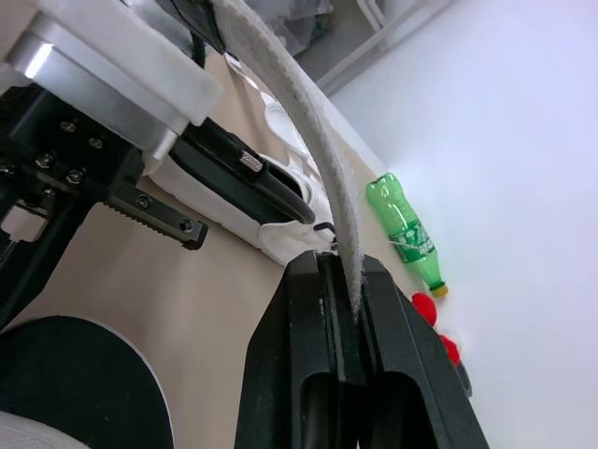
What is the distance between the camera and the point at (x=263, y=124), in metres? Just the number.

0.449

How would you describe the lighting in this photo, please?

Bright and fairly even.

The point at (x=255, y=263): less than 0.48 m from camera? (yes/no)

Yes

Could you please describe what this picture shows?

A black gripper holds a pale fabric strap above a beige surface, with another robotic gripper, a white and black item, a green plastic bottle and some red objects nearby.

Assess if the point at (x=257, y=355) is at a larger distance from the camera than the point at (x=166, y=104). (yes/no)

No

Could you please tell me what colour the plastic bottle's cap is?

The bottle's cap is yellow.

Which is nearer to the camera, would you say: the white strap @ (x=327, y=177) or the point at (x=52, y=48)?

white strap @ (x=327, y=177)

